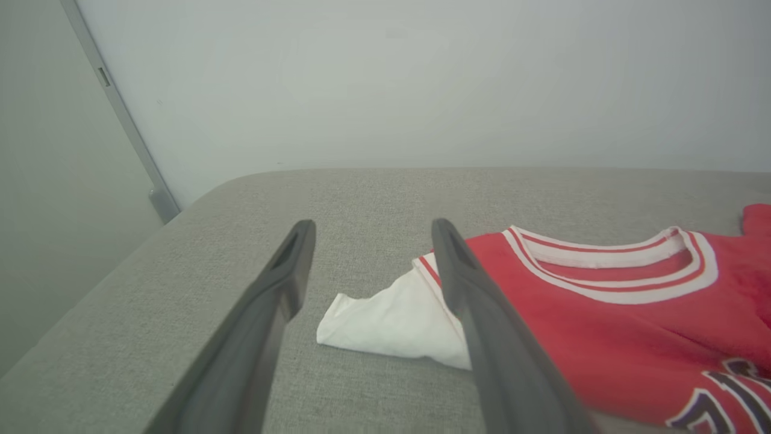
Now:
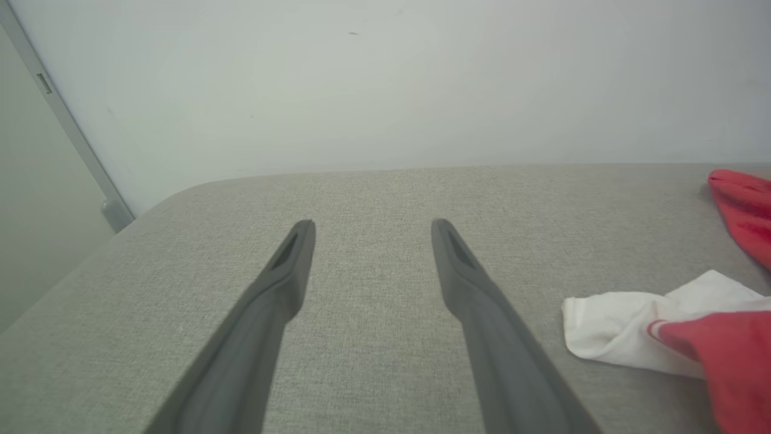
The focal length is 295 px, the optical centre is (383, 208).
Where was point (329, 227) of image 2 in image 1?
[374, 218]
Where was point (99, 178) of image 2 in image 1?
[148, 166]
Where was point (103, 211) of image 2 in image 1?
[150, 197]
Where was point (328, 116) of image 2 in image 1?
[365, 115]
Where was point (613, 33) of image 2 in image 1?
[649, 41]
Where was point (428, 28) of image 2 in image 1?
[466, 33]
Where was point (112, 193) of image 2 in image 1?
[158, 181]
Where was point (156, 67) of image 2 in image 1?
[208, 65]
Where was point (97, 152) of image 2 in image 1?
[147, 142]
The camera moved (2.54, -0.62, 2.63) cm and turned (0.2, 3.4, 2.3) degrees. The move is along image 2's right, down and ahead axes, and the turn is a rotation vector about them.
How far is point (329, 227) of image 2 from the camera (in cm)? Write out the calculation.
Match in image 1: (374, 218)
Lens distortion: small
With the camera's turn undone = (374, 218) rotated by (-0.2, -3.4, -2.3) degrees = (357, 220)
Shift in x = 357 − 329 = 28 px
Pixels from centre = 357 − 383 = -26 px
Depth = (focal length × move right − pixels from centre × move ahead) ÷ shift = (295 × 2.54 − (-26) × 2.63) ÷ 28 = (749.3 − (-68.38)) ÷ 28 = 817.68 ÷ 28 = 29.2 cm
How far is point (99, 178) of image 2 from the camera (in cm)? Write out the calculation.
Match in image 1: (148, 166)
Lens distortion: too large to triangulate
Depth by eye ≈ 65.1 cm
